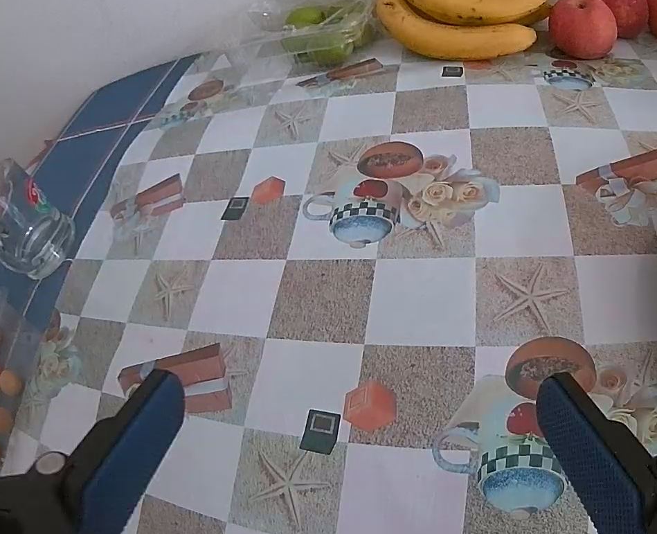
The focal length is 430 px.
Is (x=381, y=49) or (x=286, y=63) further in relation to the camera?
(x=286, y=63)

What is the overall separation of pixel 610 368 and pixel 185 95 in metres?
0.551

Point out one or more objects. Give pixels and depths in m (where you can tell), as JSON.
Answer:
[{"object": "glass mug", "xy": [22, 219]}, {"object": "worktop", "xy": [419, 301], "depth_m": 0.265}]

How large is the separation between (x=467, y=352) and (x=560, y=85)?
10.72 inches

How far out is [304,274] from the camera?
0.992ft

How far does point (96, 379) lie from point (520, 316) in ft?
1.051

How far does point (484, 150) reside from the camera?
1.026 feet

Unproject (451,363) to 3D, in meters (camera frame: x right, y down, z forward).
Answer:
(0.071, 0.057, 0.237)

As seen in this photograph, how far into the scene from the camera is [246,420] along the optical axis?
0.831 ft

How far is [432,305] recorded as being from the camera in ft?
0.856

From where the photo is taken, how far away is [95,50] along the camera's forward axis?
1.991 feet

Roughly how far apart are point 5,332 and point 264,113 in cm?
33.8

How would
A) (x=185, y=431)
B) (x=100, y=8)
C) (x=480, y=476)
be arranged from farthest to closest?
(x=100, y=8) > (x=185, y=431) > (x=480, y=476)

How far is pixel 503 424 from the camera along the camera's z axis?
0.679ft

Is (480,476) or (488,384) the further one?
(488,384)

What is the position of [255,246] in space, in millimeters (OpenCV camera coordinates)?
(-57, -15, 331)

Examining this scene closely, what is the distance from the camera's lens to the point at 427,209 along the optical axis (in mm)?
301

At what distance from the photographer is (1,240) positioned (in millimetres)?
341
